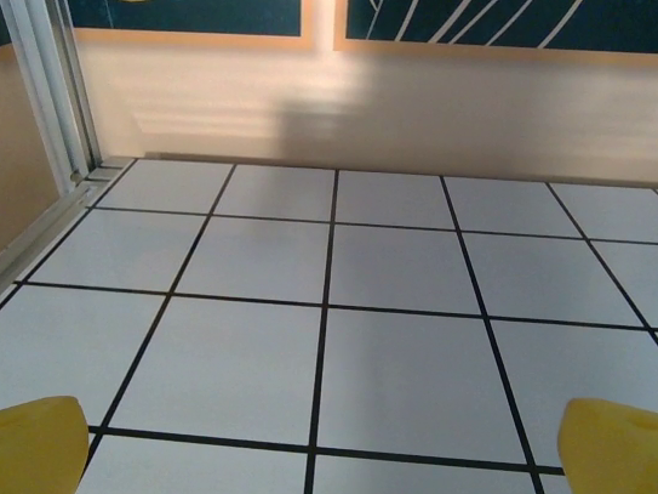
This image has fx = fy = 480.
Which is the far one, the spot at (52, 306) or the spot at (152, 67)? spot at (152, 67)
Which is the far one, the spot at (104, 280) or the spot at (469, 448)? spot at (104, 280)
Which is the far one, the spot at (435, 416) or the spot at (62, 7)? spot at (62, 7)
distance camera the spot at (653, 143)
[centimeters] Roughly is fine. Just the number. 47
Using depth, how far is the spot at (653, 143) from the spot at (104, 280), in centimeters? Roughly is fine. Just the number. 50
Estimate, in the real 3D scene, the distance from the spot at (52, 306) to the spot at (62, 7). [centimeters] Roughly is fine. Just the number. 30
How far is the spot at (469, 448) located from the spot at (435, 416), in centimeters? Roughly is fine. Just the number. 2
